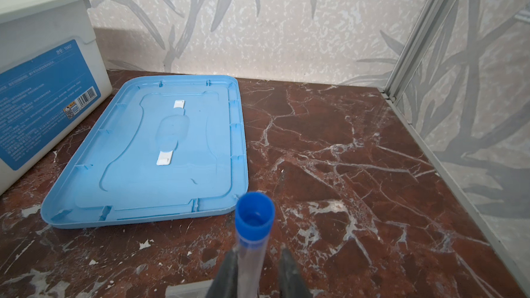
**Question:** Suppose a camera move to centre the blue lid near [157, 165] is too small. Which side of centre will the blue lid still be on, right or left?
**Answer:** Left

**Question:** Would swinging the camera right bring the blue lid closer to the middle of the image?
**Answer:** No

